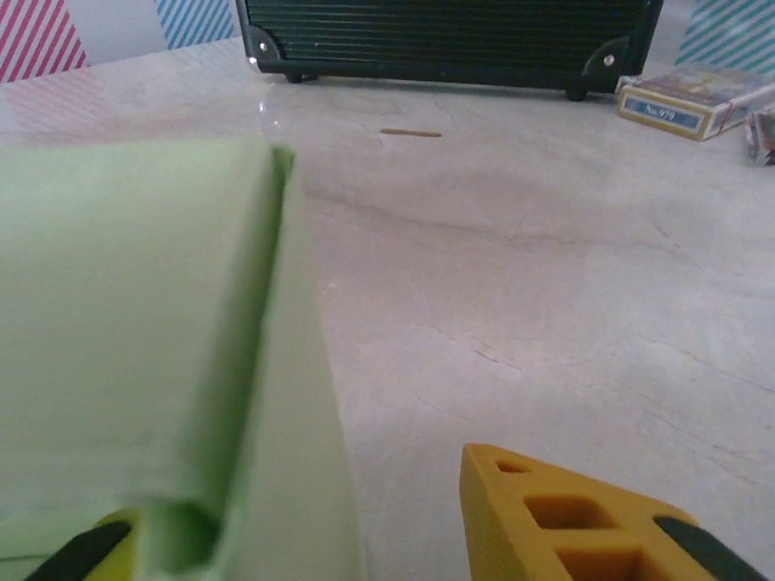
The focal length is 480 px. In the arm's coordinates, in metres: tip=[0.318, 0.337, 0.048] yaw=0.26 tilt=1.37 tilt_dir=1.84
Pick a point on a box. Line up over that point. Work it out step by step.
Box: pixel (695, 102)
Spot straight below the gripper: (391, 548)
Error right in the picture ≈ 0.184 m
Error up in the picture ≈ 0.240 m
Picture right, in the arm's axes = (cos(yaw), sin(yaw)) = (cos(0.26), sin(0.26)) = (0.966, 0.257)
Picture up, in the arm's axes = (-sin(yaw), cos(yaw)) = (-0.257, 0.966)
Move = error right × picture right + error up × picture up = 0.184 × (0.966, 0.257) + 0.240 × (-0.257, 0.966) = (0.116, 0.279) m
Target = tip + move = (0.318, 0.337) + (0.116, 0.279) = (0.434, 0.616) m
Length of the move = √(0.116² + 0.279²) = 0.302 m
Lined up already (within 0.02 m)? 0.302 ≥ 0.02, so no
